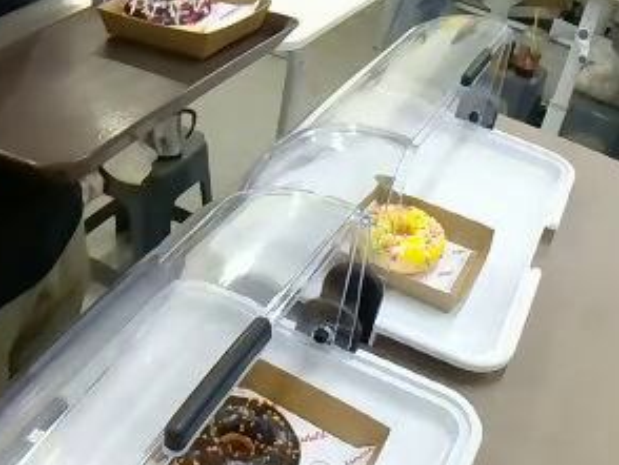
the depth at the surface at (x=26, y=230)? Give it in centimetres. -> 82.4 centimetres
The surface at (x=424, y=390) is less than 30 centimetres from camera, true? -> No
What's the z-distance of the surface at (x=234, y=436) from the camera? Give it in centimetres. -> 54.3 centimetres
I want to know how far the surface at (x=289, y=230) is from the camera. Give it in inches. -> 19.5 inches
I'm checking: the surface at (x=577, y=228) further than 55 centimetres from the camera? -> Yes
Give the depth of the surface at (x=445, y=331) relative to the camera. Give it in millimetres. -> 693 millimetres
